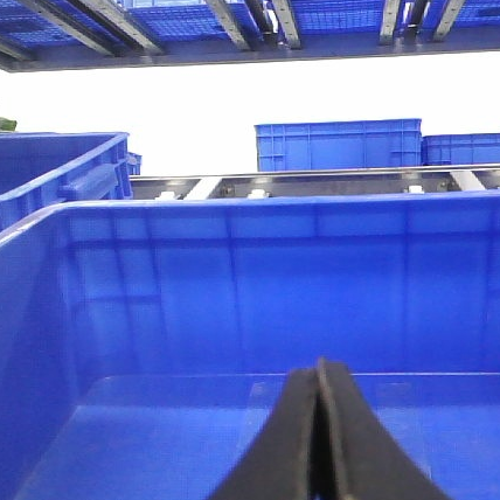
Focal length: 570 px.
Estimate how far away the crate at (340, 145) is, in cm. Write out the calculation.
Actual size ≈ 42.3 cm
Opposite edges: (257, 148), (421, 142)
Size in pixels = √((421 − 257)² + (148 − 142)²) = 164 px
Distance from the camera = focal length × actual size / size in pixels = 570 × 42.3 / 164 = 147.0 cm
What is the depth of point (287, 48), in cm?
200.4
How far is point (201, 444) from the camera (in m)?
0.429
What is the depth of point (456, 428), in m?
0.432
